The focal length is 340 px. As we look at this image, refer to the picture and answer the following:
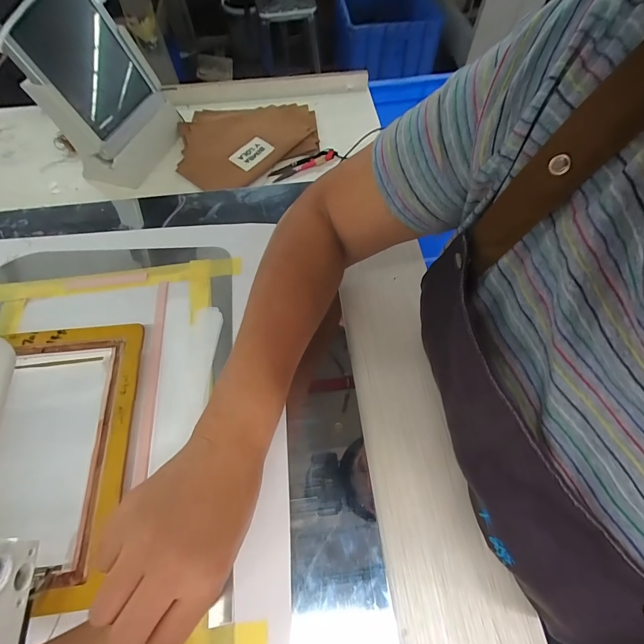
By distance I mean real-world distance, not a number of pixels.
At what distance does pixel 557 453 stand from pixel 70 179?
669 mm

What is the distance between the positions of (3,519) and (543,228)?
1.488 ft

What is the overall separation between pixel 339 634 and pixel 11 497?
0.284m

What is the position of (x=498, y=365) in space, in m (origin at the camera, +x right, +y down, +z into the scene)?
(0.120, 0.029, 0.235)

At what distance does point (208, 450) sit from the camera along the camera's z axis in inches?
9.20

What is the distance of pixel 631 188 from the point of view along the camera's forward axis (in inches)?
6.60

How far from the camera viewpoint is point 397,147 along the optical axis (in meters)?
0.261

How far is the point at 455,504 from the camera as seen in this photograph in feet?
0.982

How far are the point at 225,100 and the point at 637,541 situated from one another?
73.5 centimetres

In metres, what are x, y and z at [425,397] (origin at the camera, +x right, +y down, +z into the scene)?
(0.106, 0.077, 0.351)

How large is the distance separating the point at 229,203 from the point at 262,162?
0.105m

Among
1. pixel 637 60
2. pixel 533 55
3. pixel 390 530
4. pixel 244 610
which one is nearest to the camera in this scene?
pixel 637 60

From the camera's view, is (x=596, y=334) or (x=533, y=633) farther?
(x=533, y=633)

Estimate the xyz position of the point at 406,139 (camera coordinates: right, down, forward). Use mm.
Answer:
(62, -135, 254)

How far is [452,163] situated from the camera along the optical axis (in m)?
0.238

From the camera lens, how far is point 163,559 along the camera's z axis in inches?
7.38

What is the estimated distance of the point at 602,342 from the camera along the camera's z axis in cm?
18.3

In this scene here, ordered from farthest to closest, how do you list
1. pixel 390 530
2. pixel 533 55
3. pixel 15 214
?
1. pixel 15 214
2. pixel 390 530
3. pixel 533 55

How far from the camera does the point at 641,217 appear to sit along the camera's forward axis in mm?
168

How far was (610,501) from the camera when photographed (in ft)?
0.598

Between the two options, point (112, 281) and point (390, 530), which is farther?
point (112, 281)

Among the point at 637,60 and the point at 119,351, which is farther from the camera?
the point at 119,351
